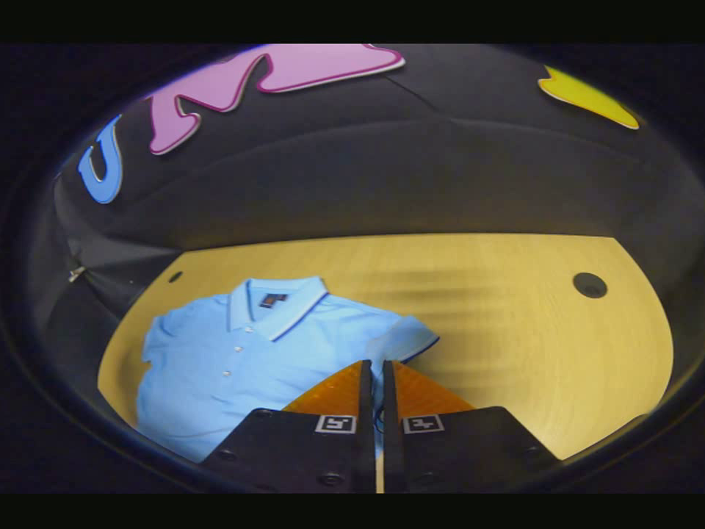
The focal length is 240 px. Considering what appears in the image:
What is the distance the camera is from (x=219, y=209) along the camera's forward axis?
413 mm

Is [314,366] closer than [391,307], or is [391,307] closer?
[314,366]

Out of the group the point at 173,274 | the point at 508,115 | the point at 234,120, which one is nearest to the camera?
the point at 508,115

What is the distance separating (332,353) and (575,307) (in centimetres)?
35.1

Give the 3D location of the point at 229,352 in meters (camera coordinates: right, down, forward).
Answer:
(-0.179, 0.139, 0.281)

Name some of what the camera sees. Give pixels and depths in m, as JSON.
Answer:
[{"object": "blue shirt", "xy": [249, 349], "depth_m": 0.279}, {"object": "wooden table", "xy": [529, 345], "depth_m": 0.208}]

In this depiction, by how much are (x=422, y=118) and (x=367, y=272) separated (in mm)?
273

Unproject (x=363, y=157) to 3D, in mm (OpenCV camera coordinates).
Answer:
(11, -167, 293)

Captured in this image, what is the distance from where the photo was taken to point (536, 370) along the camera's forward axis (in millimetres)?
179

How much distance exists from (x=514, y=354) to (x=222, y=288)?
1.692ft

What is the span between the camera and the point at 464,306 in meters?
0.284

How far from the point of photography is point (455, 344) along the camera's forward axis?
0.242 metres

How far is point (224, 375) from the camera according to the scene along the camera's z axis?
0.824 ft

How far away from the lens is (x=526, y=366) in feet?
0.616

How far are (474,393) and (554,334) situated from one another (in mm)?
144

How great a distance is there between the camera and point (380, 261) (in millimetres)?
398

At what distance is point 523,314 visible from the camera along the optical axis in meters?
0.246

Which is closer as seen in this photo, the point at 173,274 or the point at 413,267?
the point at 413,267
